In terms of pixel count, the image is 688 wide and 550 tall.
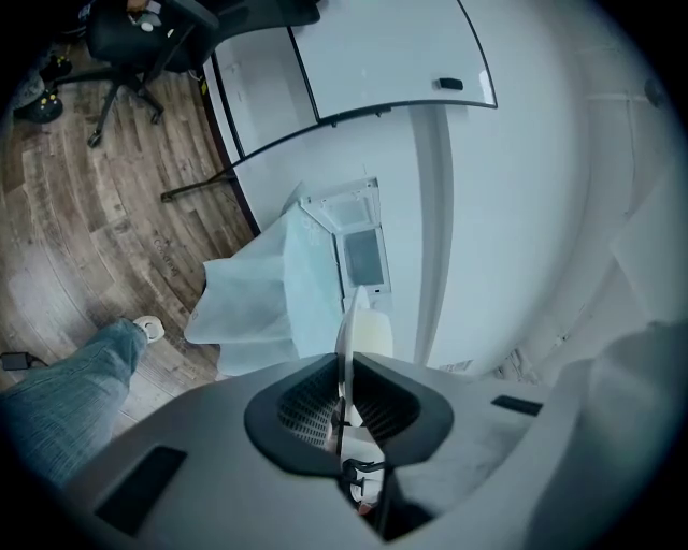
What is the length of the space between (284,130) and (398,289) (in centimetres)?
149.3

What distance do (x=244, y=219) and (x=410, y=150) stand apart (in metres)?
1.298

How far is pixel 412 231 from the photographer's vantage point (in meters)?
1.109

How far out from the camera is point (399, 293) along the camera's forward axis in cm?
145.6

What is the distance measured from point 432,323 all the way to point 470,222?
117.3 cm

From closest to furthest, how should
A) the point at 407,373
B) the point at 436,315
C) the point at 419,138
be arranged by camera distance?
the point at 407,373, the point at 419,138, the point at 436,315

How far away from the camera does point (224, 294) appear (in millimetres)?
412

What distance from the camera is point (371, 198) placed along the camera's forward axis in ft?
1.573

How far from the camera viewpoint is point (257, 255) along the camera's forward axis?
0.396m

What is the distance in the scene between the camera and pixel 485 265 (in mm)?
1029

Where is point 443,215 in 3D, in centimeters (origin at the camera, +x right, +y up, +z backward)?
(70.3, 42.0, -99.8)

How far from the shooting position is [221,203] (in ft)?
3.116

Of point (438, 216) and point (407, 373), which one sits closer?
point (407, 373)

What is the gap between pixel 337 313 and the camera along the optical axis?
73.0 cm

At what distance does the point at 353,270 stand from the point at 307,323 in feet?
1.498

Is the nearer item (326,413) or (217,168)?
(326,413)

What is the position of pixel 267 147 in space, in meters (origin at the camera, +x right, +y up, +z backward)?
(-0.376, 0.631, -0.637)

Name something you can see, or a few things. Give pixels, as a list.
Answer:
- plate [348,333]
